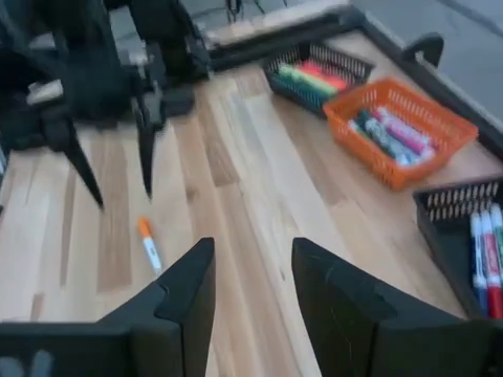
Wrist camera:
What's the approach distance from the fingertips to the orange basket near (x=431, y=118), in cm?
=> ~35.1cm
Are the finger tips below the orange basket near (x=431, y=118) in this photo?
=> yes
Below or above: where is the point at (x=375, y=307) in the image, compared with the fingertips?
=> below
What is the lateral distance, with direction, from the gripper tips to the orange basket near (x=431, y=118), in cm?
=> 26.3cm right
